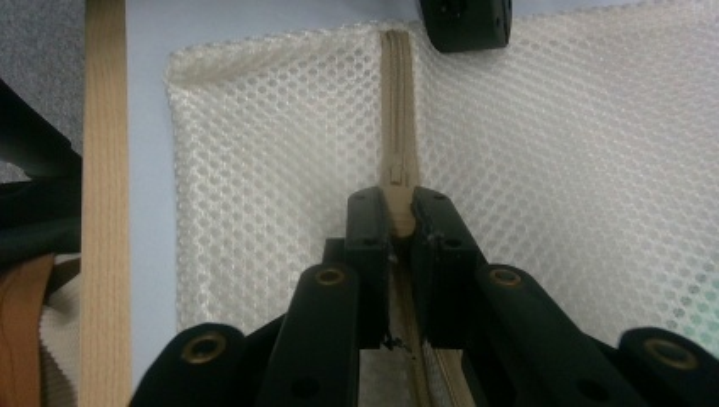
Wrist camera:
Calculate the distance from the spot at pixel (x=562, y=204) to the spot at pixel (x=90, y=377). (in metres) Tell me briefly.
=> roughly 0.17 m
how far away is the spot at pixel (x=670, y=189) from the camera in this shot
(in metres) Tell me briefly.
=> Roughly 0.12 m.
Give me the difference in range between the spot at pixel (x=562, y=204) and the spot at pixel (x=453, y=262), the first being farther. (in metres) Tell me briefly.
=> Close to 0.05 m.
What distance is the spot at pixel (x=329, y=231) from the camera at, in metres? Tell me briefly.
=> Somewhere near 0.11 m.
How far is the spot at pixel (x=90, y=377) from me, looking through this camera, in metres? Tell me briefly.
=> The camera is 0.12 m from the spot at pixel (x=90, y=377).
Would you say the spot at pixel (x=470, y=217) lies more than 0.06 m from where the camera is? (yes/no)
=> yes
